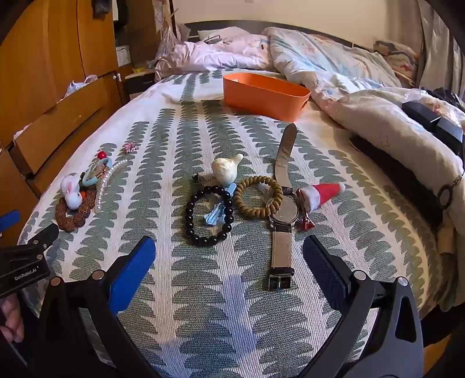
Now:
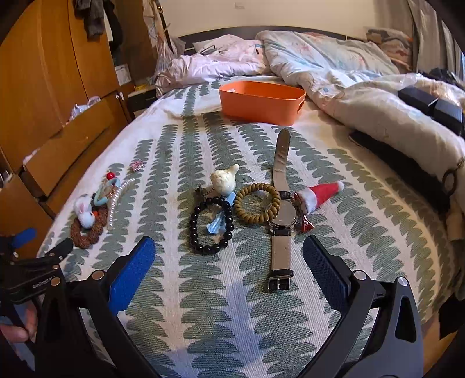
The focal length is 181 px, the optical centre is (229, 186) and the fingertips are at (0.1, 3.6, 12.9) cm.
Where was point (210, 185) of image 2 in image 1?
[210, 173]
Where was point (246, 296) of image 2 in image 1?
[245, 293]
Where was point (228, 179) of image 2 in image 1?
[230, 168]
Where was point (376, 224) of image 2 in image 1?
[373, 229]
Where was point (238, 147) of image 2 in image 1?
[239, 137]
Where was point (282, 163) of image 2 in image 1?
[284, 158]
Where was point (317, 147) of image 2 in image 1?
[318, 146]
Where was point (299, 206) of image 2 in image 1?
[302, 204]
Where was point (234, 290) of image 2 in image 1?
[232, 286]
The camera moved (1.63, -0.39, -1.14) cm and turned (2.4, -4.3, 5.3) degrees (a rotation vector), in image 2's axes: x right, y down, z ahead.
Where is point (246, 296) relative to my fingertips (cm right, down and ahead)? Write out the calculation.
In image 1: (245, 293)
Lens distortion: significant, but it mostly cancels in the depth
Without the rotation = (245, 293) rotated by (-2.4, 4.3, -5.3) degrees = (270, 302)
Disparity in x = 270 − 246 = 24 px
Pixels from centre = 270 − 229 = 41 px
Depth = (focal length × move right − pixels from centre × move ahead) / disparity = (181 × 1.63 − 41 × (-1.14)) / 24 = (295.03 − (-46.74)) / 24 = 341.77 / 24 = 14.2 cm
Right of the camera ≈ 1.6 cm
Down from the camera ≈ 10.0 cm
From the fingertips = (right, down, depth) − fingertips = (1.6, 10.0, 14.2) − (0.1, 3.6, 12.9) = (1.5, 6.4, 1.3) cm
If I closed now, would that point be between the fingertips? no
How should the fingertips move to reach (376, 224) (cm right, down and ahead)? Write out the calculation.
In image 1: (373, 229)
Lens distortion: too large to triangulate
Estimated depth ≈ 15.6 cm
Right of the camera ≈ 17.2 cm
Down from the camera ≈ 4.5 cm
From the fingertips = (right, down, depth) − fingertips = (17.2, 4.5, 15.6) − (0.1, 3.6, 12.9) = (17.1, 0.9, 2.7) cm
If I closed now, would that point be between the fingertips? no
